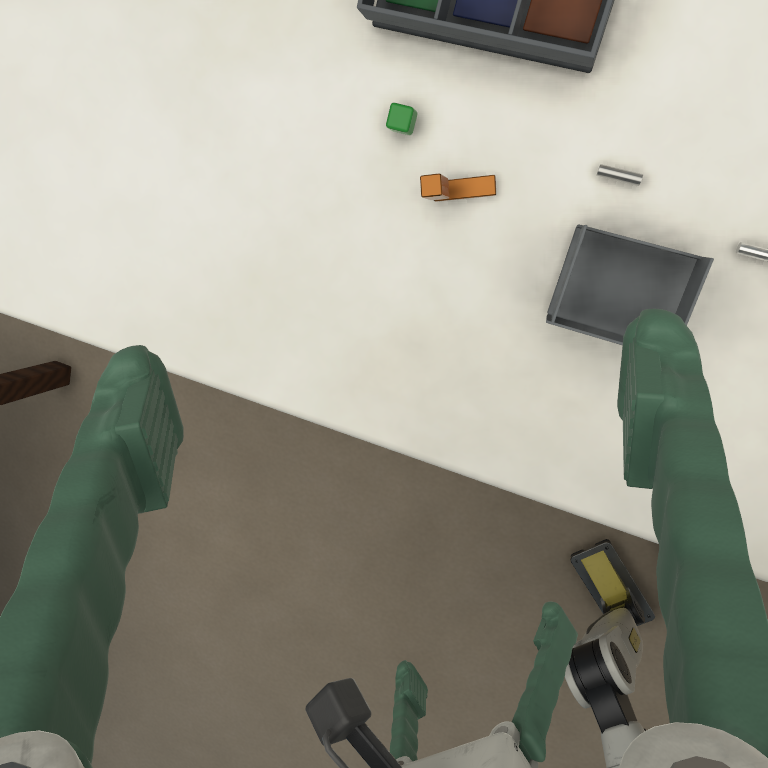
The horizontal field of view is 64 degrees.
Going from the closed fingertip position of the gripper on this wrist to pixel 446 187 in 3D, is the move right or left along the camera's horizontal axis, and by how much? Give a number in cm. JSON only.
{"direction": "right", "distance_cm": 6.4}

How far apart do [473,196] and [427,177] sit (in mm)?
81

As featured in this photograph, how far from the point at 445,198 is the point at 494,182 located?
0.194 feet

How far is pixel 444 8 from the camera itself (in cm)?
61.5

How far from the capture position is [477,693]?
1.682 meters

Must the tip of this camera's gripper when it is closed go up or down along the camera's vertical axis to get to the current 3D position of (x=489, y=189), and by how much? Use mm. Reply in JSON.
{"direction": "up", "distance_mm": 212}

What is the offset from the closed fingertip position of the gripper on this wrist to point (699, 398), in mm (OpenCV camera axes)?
(65, 5, -46)

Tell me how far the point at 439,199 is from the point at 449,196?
0.012 metres

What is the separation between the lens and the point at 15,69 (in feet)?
2.639

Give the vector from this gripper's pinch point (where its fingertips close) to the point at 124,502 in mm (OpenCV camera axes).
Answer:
(-58, 28, -43)

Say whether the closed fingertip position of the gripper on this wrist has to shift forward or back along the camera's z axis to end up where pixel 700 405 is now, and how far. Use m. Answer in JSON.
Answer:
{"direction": "back", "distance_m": 0.048}

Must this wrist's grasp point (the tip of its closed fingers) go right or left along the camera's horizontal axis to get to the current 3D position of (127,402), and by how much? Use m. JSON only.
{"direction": "left", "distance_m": 0.065}

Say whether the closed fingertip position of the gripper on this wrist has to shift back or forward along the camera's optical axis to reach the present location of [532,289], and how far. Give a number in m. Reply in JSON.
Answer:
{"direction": "forward", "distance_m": 0.519}

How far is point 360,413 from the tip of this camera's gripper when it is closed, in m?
0.610

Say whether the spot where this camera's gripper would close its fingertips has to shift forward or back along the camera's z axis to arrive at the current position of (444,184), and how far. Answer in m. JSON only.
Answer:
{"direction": "forward", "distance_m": 0.465}

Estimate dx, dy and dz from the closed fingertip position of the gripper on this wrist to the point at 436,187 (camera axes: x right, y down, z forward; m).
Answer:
(0.051, -0.197, 0.450)

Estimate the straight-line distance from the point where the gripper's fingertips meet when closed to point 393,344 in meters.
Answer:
0.578

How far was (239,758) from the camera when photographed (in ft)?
6.431

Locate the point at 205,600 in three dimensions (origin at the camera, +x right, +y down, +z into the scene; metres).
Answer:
(-0.536, 0.650, 1.856)

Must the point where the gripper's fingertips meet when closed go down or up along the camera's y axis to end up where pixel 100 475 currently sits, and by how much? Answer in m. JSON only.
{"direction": "down", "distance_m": 0.021}
